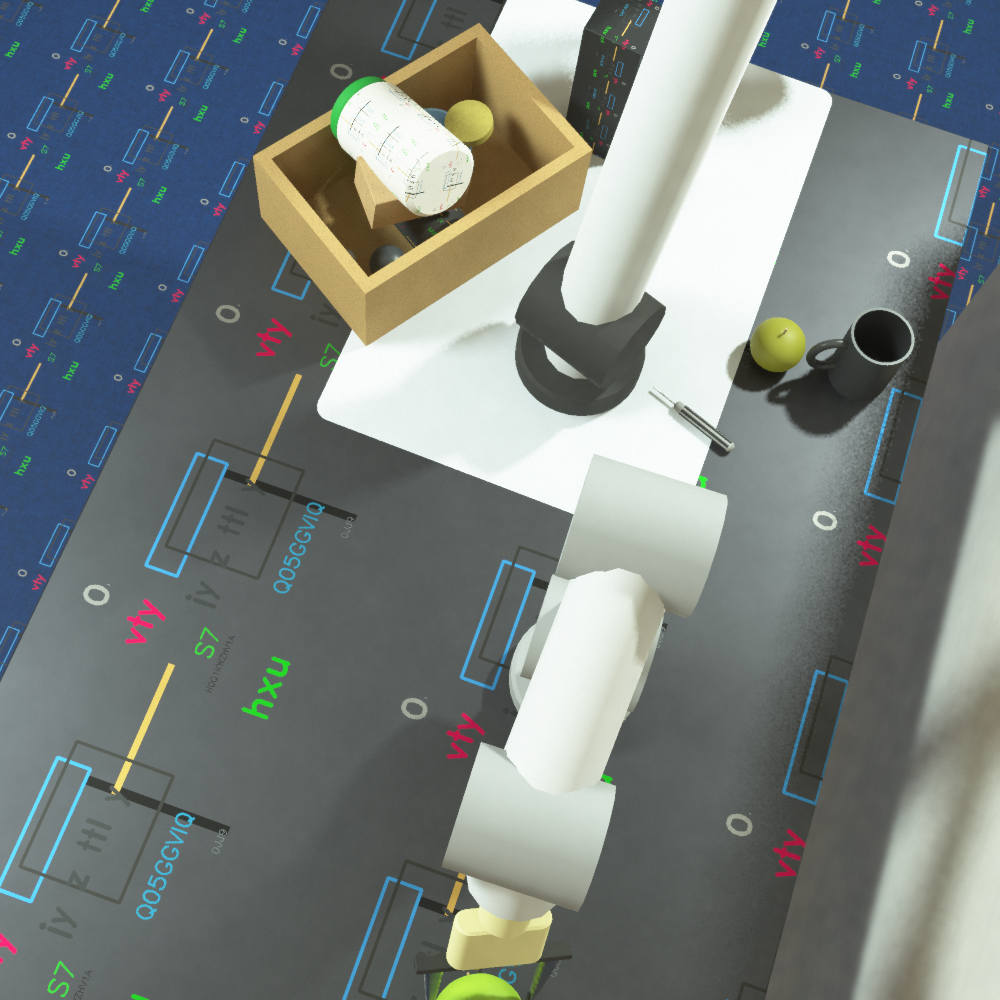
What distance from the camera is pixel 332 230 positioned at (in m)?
1.701

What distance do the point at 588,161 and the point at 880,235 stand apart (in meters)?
0.367

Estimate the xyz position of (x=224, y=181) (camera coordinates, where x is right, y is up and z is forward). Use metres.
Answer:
(-0.461, 0.533, 2.542)

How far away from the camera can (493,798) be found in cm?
111.5

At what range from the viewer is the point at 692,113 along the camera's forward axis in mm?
1256

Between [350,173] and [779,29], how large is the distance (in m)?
1.307

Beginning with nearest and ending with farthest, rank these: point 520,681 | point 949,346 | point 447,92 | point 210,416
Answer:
point 520,681 < point 210,416 < point 447,92 < point 949,346

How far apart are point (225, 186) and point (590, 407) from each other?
3.782ft

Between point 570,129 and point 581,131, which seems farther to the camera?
point 581,131

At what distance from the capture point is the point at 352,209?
5.618ft

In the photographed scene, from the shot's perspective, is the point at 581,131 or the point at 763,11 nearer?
the point at 763,11

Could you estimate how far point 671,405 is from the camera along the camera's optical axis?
1659 mm

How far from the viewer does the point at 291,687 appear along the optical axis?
1517 mm

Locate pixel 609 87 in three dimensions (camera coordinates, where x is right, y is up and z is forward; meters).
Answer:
(0.119, 0.447, 1.646)

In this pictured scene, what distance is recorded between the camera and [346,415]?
5.333 feet

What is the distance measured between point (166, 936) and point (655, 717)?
51.9cm

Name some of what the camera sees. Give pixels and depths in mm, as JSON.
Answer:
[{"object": "mug", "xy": [877, 343], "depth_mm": 1679}, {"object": "jar", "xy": [402, 145], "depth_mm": 1532}]

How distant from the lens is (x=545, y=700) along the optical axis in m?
1.137
